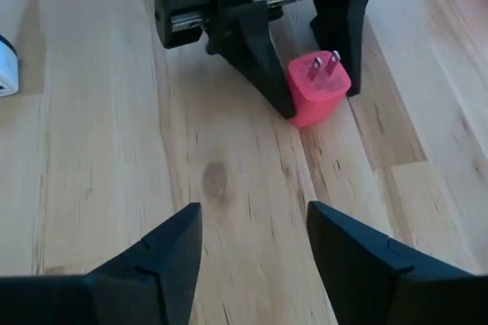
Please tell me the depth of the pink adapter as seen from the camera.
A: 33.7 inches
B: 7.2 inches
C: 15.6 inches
B
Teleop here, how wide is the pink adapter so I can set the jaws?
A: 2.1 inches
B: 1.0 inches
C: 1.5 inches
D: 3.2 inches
C
